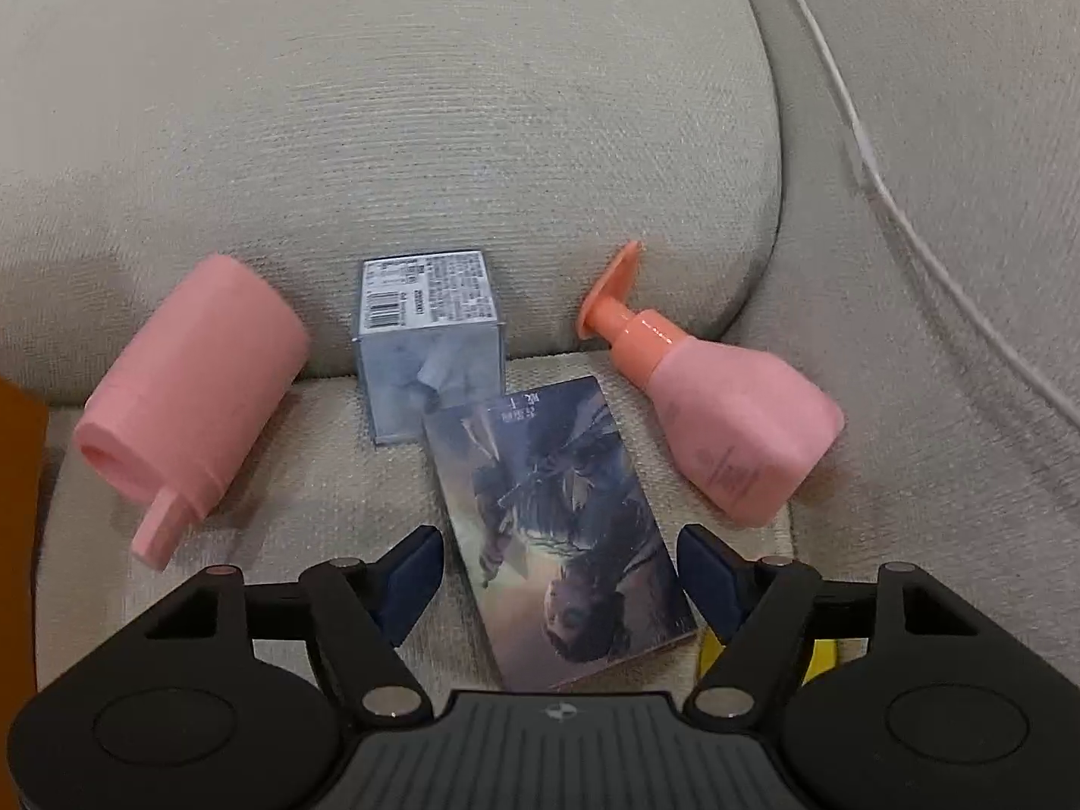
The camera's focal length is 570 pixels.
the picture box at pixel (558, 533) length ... 7.9 cm
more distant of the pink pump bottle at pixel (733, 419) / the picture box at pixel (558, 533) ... The pink pump bottle
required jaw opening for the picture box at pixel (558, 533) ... 5.2 cm
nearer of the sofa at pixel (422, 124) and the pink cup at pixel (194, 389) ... The pink cup
